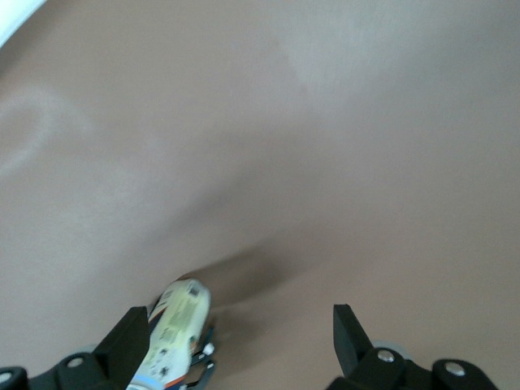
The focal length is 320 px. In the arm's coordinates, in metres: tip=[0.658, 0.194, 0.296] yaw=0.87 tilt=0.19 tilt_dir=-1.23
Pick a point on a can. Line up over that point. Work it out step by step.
Can: at (175, 328)
Going straight down, the gripper lands at: (271, 181)
Offset right in the picture ≈ -0.112 m
Offset up in the picture ≈ -0.161 m
Picture right, in the arm's axes = (cos(yaw), sin(yaw)) = (cos(0.87), sin(0.87)) = (0.645, 0.764)
Picture up, in the arm's axes = (-sin(yaw), cos(yaw)) = (-0.764, 0.645)
Move = offset right * picture right + offset up * picture up = -0.112 * (0.645, 0.764) + (-0.161) * (-0.764, 0.645) = (0.051, -0.189) m
New position = tip + move = (0.658, 0.194) + (0.051, -0.189) = (0.709, 0.005) m
Length of the move = sqrt(0.051^2 + (-0.189)^2) = 0.196 m
Lined up to begin with (within 0.02 m)? 0.196 >= 0.02, so no
